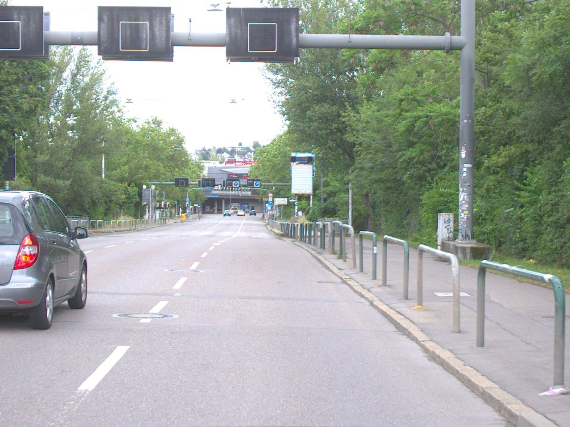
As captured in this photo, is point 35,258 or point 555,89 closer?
point 35,258

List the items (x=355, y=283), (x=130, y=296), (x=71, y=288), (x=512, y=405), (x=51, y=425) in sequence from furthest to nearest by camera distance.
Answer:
(x=355, y=283) → (x=130, y=296) → (x=71, y=288) → (x=512, y=405) → (x=51, y=425)

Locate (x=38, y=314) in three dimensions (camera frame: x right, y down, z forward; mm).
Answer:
(-2563, 1038, 12654)

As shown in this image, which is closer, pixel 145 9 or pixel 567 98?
pixel 567 98

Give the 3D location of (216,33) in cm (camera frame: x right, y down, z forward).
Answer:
(-171, -448, 3056)

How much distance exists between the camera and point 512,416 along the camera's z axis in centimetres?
871

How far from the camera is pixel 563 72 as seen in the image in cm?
2357

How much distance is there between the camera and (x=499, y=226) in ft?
116

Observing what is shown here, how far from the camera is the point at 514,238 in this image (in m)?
33.4

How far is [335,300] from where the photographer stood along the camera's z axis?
1931 centimetres

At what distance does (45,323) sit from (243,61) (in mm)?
18745

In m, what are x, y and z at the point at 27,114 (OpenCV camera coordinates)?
(-12.79, -4.91, 60.51)

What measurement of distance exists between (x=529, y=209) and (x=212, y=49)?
883cm

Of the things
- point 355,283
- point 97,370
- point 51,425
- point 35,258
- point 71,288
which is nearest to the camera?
point 51,425

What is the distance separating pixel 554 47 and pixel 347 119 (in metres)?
50.2

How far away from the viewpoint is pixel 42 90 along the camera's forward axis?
6034 centimetres

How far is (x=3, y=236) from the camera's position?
12871 millimetres

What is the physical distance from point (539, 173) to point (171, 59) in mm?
9635

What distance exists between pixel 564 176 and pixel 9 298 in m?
16.4

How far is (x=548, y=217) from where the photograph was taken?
90.5ft

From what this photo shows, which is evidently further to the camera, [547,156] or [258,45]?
[258,45]

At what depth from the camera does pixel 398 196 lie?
63.0 meters

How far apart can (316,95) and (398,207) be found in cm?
1157
